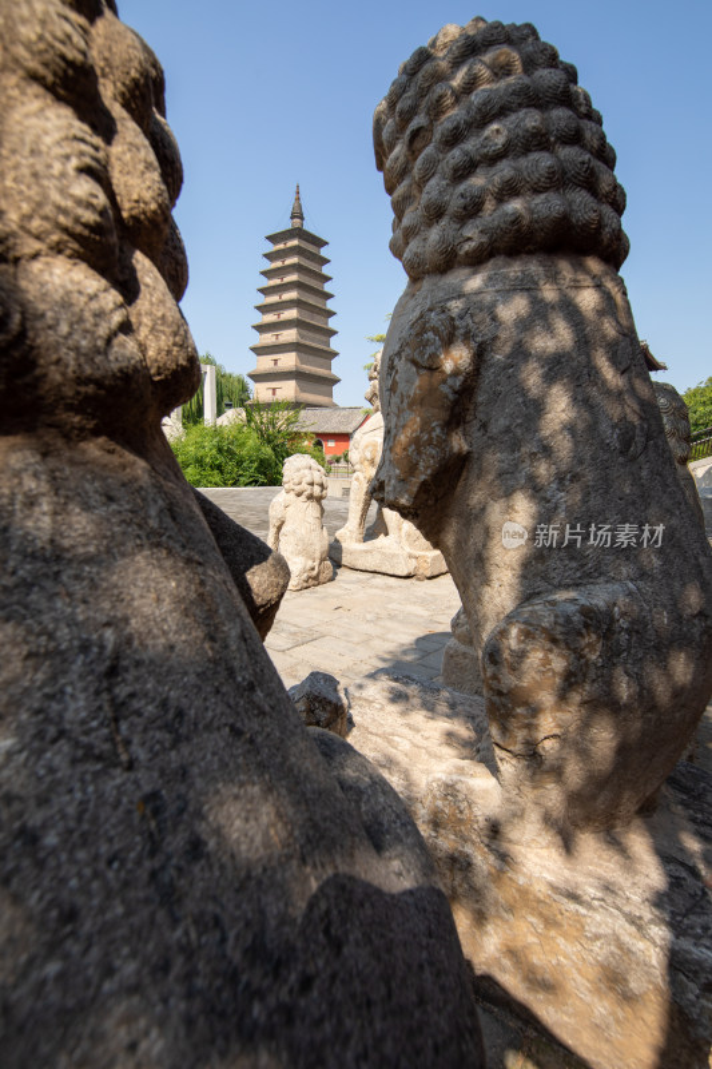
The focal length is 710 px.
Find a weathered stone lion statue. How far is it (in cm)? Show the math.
Location: (389, 524)
Opposite edges: (376, 356), (392, 575)
Apparent span = √((392 - 376)² + (575 - 356)²) = 220 px
Real span ≈ 145.4 cm
Depth = focal length · real span / apparent span = 710 · 145.4 / 220 = 469.2 cm
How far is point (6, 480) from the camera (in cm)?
102.8
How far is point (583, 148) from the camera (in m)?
1.590
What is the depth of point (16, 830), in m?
0.946
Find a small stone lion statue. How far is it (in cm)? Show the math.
Location: (302, 523)
Opposite edges: (297, 453), (306, 588)
Apparent span = √((306 - 297)² + (588 - 453)²) = 135 px
Real span ≈ 82.8 cm
Depth = focal length · real span / apparent span = 710 · 82.8 / 135 = 435.5 cm
